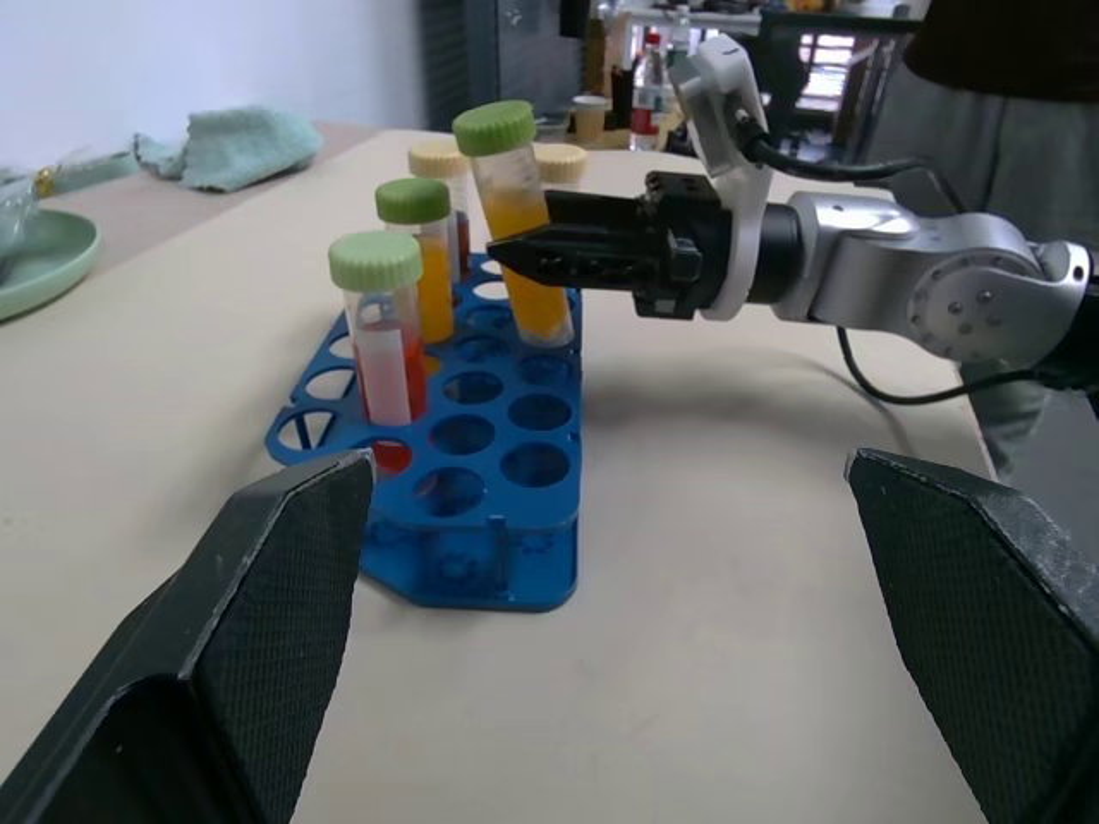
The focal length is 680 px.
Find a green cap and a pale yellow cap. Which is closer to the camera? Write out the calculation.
Green cap: pixel (498, 127), depth ≈ 25.7 cm
Pale yellow cap: pixel (437, 158), depth ≈ 35.8 cm
Comparison: 25.7 < 35.8
Answer: green cap
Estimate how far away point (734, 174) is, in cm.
28.4
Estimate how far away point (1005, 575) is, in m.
0.067
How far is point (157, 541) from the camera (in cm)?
28.2
